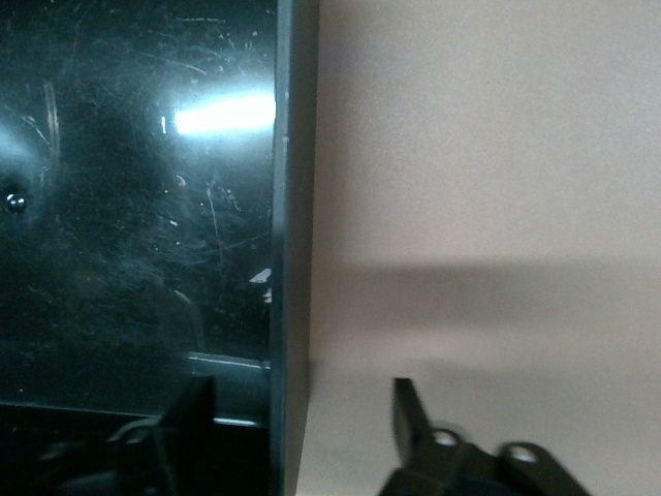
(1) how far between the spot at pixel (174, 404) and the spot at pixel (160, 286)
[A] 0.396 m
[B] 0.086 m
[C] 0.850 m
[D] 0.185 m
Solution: [B] 0.086 m
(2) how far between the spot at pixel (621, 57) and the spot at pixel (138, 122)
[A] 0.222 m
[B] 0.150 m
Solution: [A] 0.222 m
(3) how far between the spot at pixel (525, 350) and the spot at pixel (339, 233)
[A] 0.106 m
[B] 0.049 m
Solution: [A] 0.106 m
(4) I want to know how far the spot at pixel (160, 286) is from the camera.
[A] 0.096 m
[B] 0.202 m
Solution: [B] 0.202 m
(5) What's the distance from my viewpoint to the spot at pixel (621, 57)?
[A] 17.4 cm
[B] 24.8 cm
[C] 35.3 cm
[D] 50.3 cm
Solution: [A] 17.4 cm
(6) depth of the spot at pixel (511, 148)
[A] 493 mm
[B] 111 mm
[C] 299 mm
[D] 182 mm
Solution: [D] 182 mm
